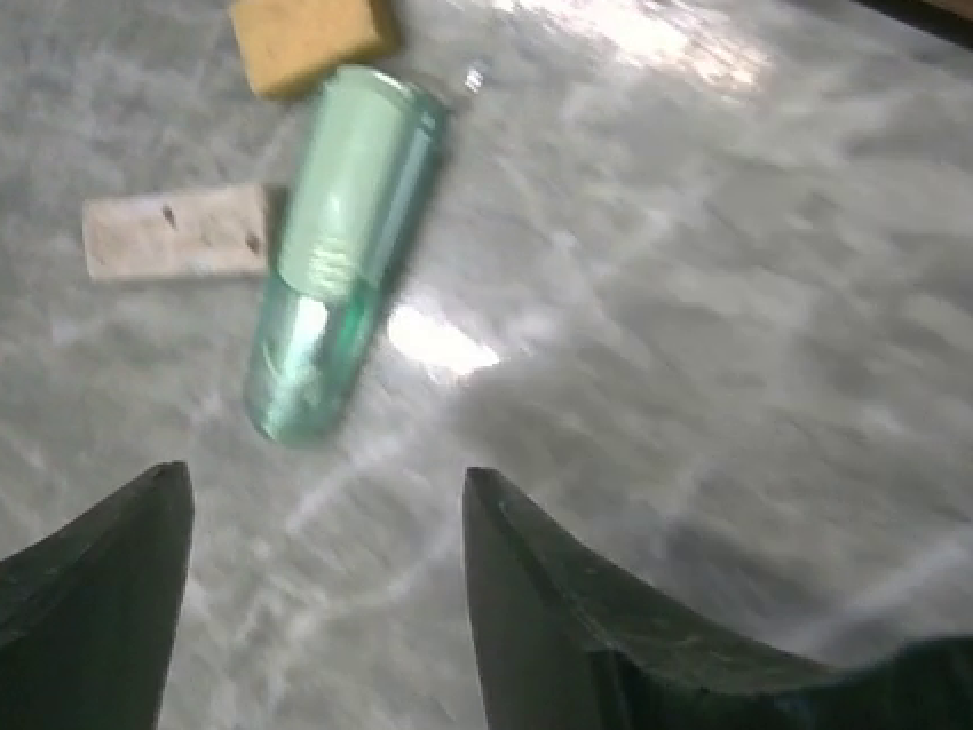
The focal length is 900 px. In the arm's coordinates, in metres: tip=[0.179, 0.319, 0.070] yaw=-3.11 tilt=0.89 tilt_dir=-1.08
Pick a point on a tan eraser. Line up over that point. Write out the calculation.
Tan eraser: pixel (323, 17)
Where the gripper would land: (459, 438)
Gap right in the picture ~ -0.025 m
Gap up in the picture ~ 0.090 m
Picture right, in the arm's axes = (cos(yaw), sin(yaw)) = (cos(-3.11), sin(-3.11)) = (-1.000, -0.032)
Picture up, in the arm's axes = (-sin(yaw), cos(yaw)) = (0.032, -1.000)
Move = gap right * picture right + gap up * picture up = -0.025 * (-1.000, -0.032) + 0.090 * (0.032, -1.000) = (0.028, -0.089) m
Goal = tip + move = (0.179, 0.319) + (0.028, -0.089) = (0.207, 0.230) m
Length of the move = sqrt(0.028**2 + (-0.089)**2) = 0.093 m
Lined up before the move (within 0.02 m)? 0.093 >= 0.02, so no
